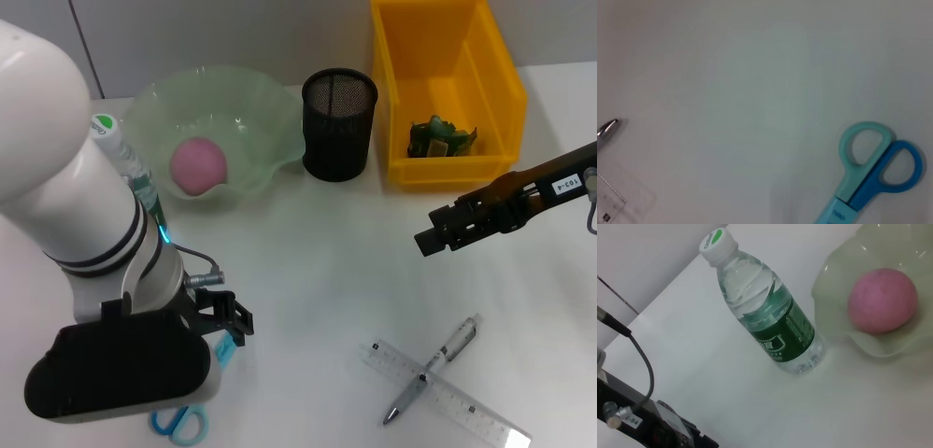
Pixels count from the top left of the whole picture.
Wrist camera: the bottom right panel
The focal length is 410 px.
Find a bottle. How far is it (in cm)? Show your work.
Position in the image: (766, 313)
Opposite edges: (709, 233), (810, 368)
Size in pixels = √((810 − 709)² + (368 − 233)²) = 169 px
True size ≈ 17.7 cm
Distance from the camera = focal length × true size ÷ size in pixels = 410 × 17.7 ÷ 169 = 42.9 cm
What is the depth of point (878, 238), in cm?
46.4
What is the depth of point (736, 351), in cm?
55.5
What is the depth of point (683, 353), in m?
0.631
